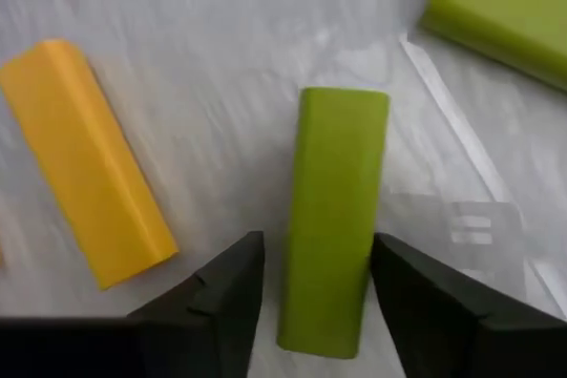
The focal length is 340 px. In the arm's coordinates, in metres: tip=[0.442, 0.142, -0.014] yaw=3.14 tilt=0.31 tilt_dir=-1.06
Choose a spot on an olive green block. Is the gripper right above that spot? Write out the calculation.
Olive green block: at (332, 210)
Going straight down, the gripper lands at: (320, 247)
Offset right in the image ≈ 0.005 m
Offset up in the image ≈ 0.016 m
Image right, in the arm's axes = (cos(yaw), sin(yaw)) = (cos(3.14), sin(3.14)) = (-1.000, 0.002)
Image up, in the arm's axes = (-sin(yaw), cos(yaw)) = (-0.002, -1.000)
Move = offset right × image right + offset up × image up = 0.005 × (-1.000, 0.002) + 0.016 × (-0.002, -1.000) = (-0.005, -0.016) m
New position = tip + move = (0.442, 0.142) + (-0.005, -0.016) = (0.437, 0.126) m
Length of the move = √((-0.005)² + (-0.016)²) = 0.017 m
Lined up (within 0.02 m)? 0.017 < 0.02, so yes
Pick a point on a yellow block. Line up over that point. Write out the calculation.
Yellow block: at (85, 158)
Going straight down, the gripper lands at: (320, 247)
Offset right in the image ≈ -0.064 m
Offset up in the image ≈ 0.029 m
Image right, in the arm's axes = (cos(yaw), sin(yaw)) = (cos(3.14), sin(3.14)) = (-1.000, 0.002)
Image up, in the arm's axes = (-sin(yaw), cos(yaw)) = (-0.002, -1.000)
Move = offset right × image right + offset up × image up = -0.064 × (-1.000, 0.002) + 0.029 × (-0.002, -1.000) = (0.064, -0.029) m
New position = tip + move = (0.442, 0.142) + (0.064, -0.029) = (0.506, 0.113) m
Length of the move = √(0.064² + (-0.029)²) = 0.070 m
Lined up before moving (within 0.02 m)? 0.070 ≥ 0.02, so no
